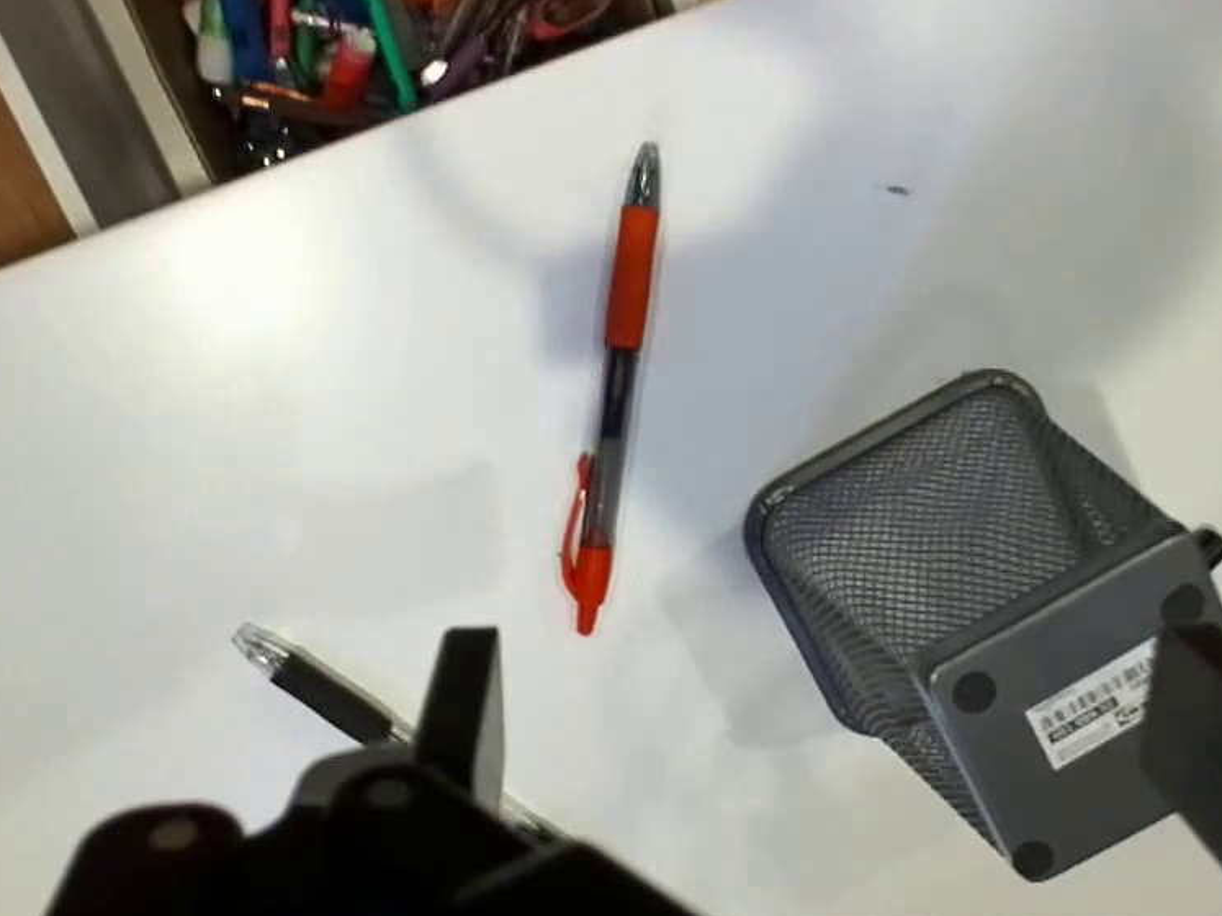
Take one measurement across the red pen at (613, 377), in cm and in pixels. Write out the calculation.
Actual size ~ 14.2 cm
Edge pixels: (576, 629), (648, 143)
Size in pixels = sqrt((648 - 576)**2 + (629 - 143)**2) = 491 px
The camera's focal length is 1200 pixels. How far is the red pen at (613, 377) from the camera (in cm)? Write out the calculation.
Depth = focal length * actual size / size in pixels = 1200 * 14.2 / 491 = 34.7 cm
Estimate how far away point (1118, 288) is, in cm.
35.4
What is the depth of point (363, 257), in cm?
32.9
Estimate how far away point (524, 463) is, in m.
0.351
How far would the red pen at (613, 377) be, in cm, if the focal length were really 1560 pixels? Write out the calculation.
Depth = focal length * actual size / size in pixels = 1560 * 14.2 / 491 = 45.1 cm
